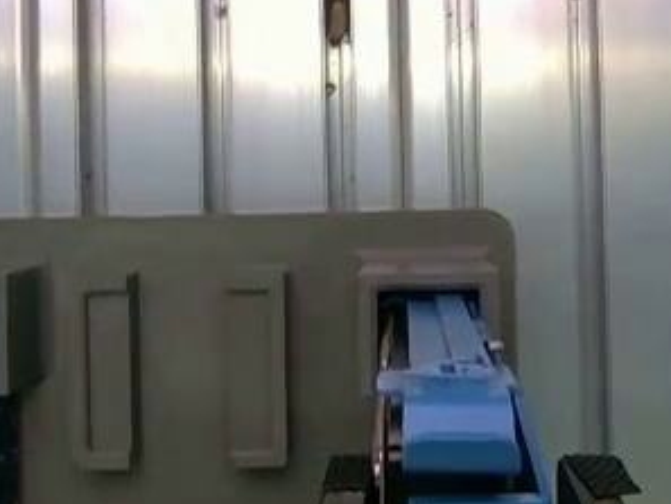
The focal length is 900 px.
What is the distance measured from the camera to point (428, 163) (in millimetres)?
285

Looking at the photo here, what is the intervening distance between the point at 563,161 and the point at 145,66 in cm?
13.8

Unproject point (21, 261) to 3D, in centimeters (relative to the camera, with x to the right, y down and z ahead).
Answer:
(-9.7, 0.2, 28.9)

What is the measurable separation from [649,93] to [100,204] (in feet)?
0.594

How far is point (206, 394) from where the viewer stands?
0.287 meters

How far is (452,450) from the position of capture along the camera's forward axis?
13.4 cm

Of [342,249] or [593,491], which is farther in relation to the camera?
[342,249]

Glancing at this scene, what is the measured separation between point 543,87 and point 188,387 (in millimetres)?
146

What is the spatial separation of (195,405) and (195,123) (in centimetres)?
8.8

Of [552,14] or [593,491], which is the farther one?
[552,14]

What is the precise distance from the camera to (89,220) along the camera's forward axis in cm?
28.7

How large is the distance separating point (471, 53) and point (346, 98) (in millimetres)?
43

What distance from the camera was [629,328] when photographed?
0.937ft

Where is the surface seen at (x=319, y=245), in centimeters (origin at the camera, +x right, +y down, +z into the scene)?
(-0.4, -0.3, 28.1)

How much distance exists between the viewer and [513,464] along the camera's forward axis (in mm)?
134

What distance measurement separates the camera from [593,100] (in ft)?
0.922

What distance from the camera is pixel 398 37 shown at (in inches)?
11.17

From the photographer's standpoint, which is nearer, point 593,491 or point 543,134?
point 593,491

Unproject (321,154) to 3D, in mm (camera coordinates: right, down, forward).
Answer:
(-4, -31, 287)

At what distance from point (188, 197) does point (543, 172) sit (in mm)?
114

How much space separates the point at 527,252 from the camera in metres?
0.285
